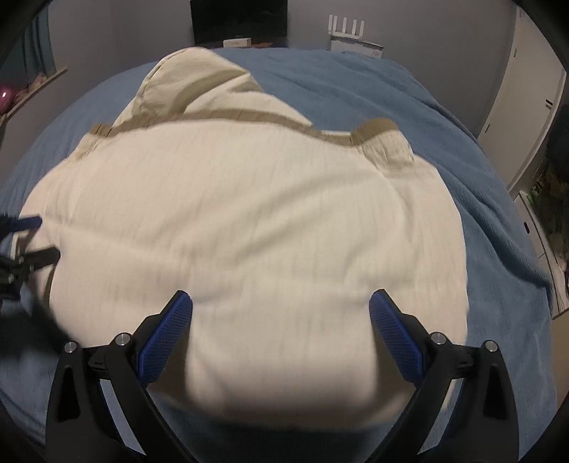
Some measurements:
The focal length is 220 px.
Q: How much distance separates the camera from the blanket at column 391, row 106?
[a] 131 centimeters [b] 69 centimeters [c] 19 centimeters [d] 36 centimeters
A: [d]
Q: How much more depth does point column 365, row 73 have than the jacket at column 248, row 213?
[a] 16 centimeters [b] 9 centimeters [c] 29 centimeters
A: [c]
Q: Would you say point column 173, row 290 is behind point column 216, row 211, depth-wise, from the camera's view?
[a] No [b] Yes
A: [a]
